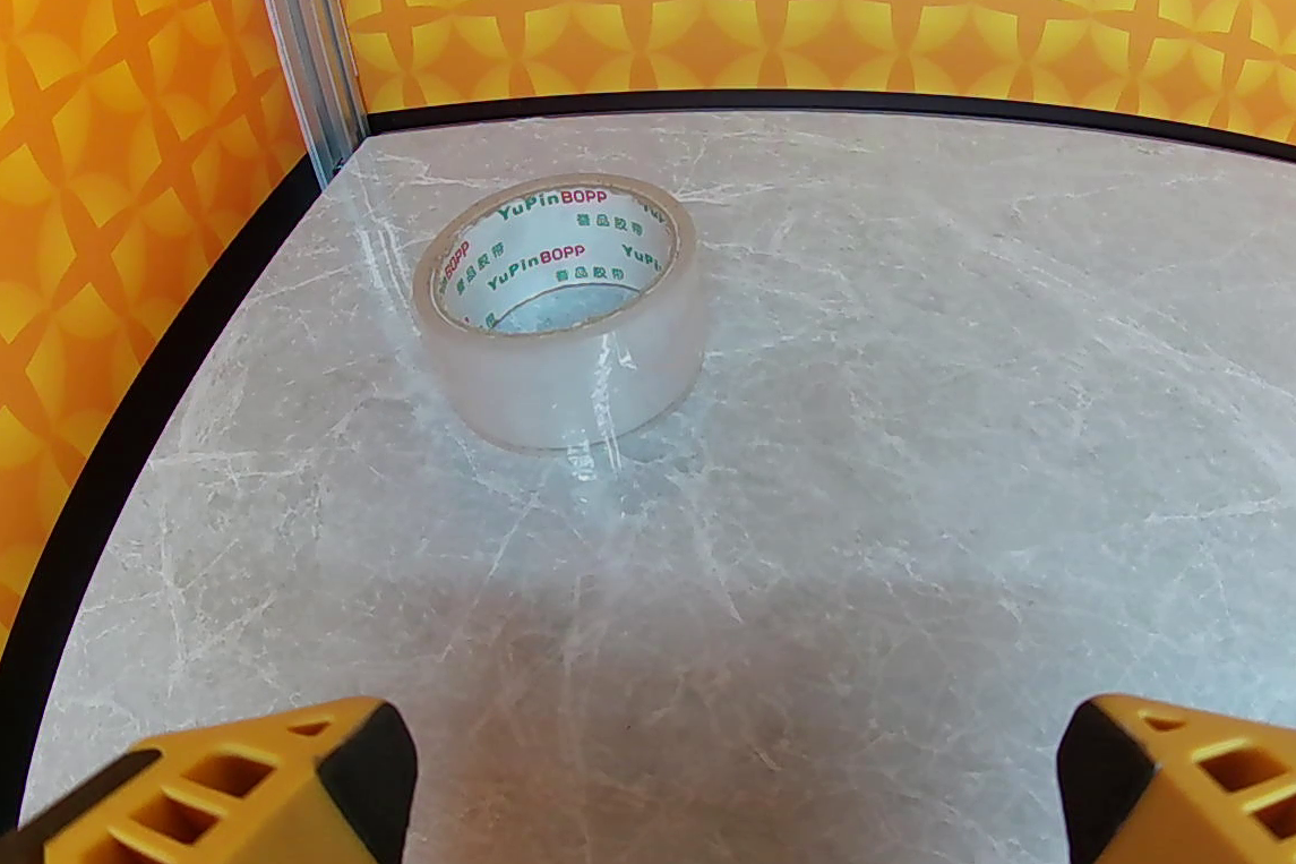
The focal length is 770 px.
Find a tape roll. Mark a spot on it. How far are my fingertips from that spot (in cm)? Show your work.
Where the fingertips would meet: pixel (679, 717), depth ≈ 9.2 cm
Tape roll: pixel (542, 246), depth ≈ 27.7 cm
Ahead = object depth - fingertip depth = 27.7 - 9.2 = 18.5 cm
Right of the fingertips ≈ -6.0 cm
Down from the fingertips ≈ -9.0 cm
Total distance = sqrt(ahead^2 + right^2 + down^2) = sqrt(18.5^2 + (-6.0)^2 + (-9.0)^2) = 21.4 cm
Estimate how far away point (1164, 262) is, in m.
0.29
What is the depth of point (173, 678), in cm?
17.1
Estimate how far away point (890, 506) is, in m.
0.21
